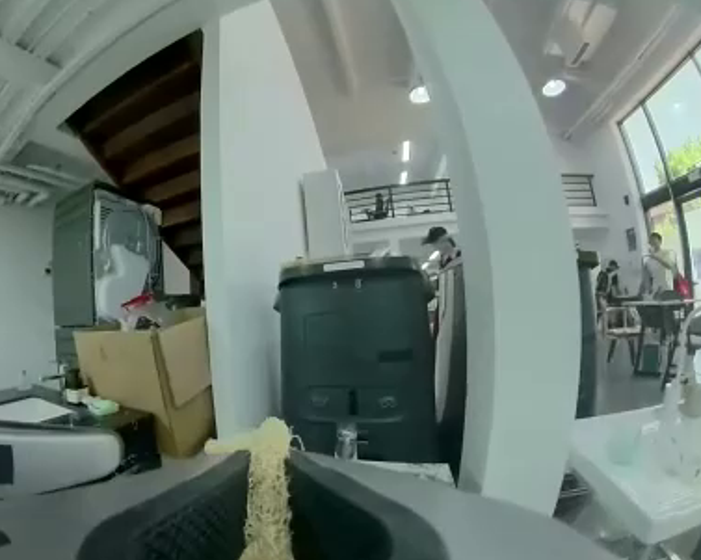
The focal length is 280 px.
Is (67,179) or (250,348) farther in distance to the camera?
(67,179)

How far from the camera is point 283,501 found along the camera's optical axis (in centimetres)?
8.5

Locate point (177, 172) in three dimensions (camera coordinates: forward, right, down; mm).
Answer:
(1902, -1311, -906)

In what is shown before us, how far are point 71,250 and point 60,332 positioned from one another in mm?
527

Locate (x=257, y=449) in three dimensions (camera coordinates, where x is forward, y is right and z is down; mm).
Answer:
(91, -33, 65)

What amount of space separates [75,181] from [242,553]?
3268mm

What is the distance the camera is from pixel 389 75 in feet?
14.434

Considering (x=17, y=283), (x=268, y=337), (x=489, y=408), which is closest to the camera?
(x=489, y=408)

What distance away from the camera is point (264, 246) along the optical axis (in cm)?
129.8

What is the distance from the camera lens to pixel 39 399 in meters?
0.657

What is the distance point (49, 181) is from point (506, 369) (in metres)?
3.454

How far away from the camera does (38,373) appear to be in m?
1.611

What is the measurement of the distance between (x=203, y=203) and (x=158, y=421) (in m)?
0.810

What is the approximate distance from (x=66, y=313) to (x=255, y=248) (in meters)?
1.253

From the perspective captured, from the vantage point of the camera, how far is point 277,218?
1.518 metres

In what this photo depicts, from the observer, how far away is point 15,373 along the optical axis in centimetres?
137.0

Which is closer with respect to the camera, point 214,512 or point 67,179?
point 214,512

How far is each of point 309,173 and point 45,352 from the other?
3195mm

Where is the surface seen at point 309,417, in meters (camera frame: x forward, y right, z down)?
(0.910, -0.126, 0.480)

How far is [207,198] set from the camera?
3.114 feet

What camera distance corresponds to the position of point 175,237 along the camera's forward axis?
240.5cm

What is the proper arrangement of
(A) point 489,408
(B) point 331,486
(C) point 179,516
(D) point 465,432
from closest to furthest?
(C) point 179,516 → (B) point 331,486 → (A) point 489,408 → (D) point 465,432

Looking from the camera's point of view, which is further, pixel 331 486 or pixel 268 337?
pixel 268 337
